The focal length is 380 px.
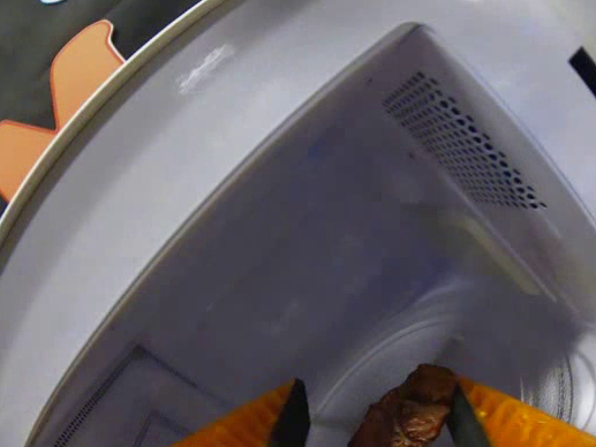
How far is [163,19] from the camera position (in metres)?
0.497

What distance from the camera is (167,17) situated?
19.59 inches

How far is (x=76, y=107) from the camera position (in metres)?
0.491

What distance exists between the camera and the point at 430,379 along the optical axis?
0.119m

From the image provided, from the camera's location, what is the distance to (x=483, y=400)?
0.334 feet

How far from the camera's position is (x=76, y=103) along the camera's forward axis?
1.607 feet

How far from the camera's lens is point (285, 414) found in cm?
11.4
